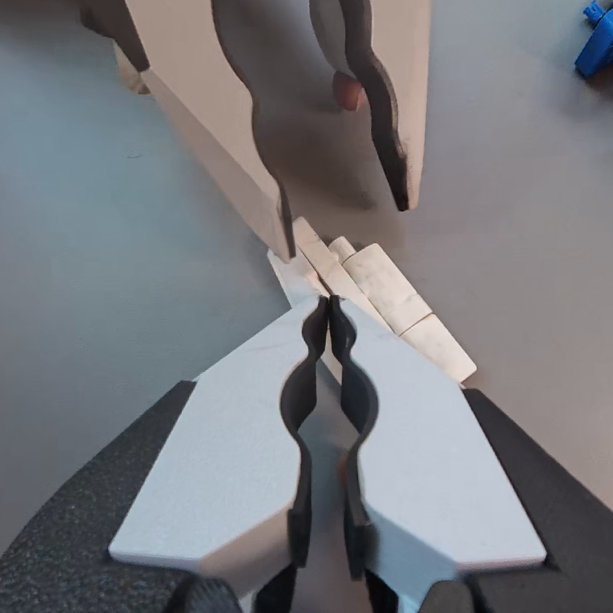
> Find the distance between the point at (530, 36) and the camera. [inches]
I'd estimate 7.3 inches.
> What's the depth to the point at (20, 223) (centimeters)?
Estimated at 18.2 centimeters.
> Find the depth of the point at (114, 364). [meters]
Maybe 0.164 meters.
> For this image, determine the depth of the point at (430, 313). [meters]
0.155 meters or so.
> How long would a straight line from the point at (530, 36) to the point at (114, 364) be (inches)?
Around 8.0 inches.
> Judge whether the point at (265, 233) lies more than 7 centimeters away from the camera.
Yep.
